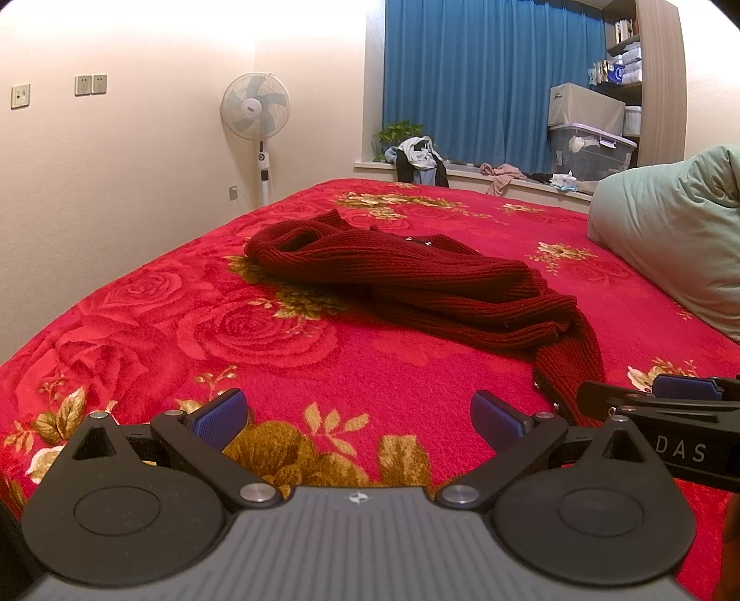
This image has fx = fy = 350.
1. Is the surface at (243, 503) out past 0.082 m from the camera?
No.
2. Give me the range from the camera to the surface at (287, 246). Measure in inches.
20.4 in.
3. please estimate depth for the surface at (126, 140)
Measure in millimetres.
1143 mm.
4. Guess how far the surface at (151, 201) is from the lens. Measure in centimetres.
141.8 cm.
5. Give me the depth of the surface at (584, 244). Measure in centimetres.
91.6 cm.
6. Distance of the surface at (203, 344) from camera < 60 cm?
Yes.
